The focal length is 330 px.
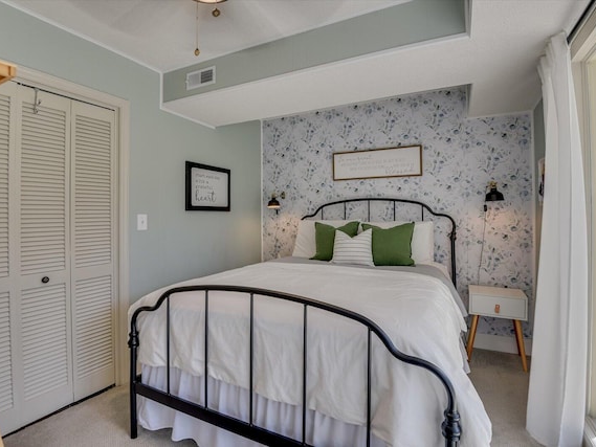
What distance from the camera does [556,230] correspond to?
1675mm

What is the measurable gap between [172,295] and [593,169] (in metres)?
2.20

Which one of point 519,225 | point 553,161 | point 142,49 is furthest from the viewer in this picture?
point 519,225

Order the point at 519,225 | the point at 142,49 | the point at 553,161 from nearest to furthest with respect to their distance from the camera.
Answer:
the point at 553,161 < the point at 142,49 < the point at 519,225

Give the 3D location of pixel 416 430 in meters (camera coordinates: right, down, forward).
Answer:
(0.39, 0.69, 1.10)

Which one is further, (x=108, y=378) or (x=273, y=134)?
(x=273, y=134)

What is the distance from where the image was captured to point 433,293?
1.77 m

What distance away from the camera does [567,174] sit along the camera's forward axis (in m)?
1.59

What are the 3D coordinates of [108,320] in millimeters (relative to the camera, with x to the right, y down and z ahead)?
(-1339, 687, 2300)

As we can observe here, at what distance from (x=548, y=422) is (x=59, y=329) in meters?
2.79

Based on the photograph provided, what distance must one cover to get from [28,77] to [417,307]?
2.41 meters

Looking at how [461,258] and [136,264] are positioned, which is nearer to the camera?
[136,264]

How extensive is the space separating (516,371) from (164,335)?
2.57 meters

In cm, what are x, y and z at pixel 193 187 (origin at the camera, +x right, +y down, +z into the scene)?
(-95, -32, 297)

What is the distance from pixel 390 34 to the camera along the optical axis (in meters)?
1.84

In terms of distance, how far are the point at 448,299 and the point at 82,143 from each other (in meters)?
2.50

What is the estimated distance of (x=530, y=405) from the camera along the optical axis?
5.84 feet

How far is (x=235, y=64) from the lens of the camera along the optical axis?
231cm

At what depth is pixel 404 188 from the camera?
328 centimetres

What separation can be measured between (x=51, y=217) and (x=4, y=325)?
2.10 feet

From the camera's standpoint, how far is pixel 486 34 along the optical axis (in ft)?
5.46

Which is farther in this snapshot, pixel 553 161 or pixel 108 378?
pixel 108 378

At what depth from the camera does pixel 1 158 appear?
69.7 inches
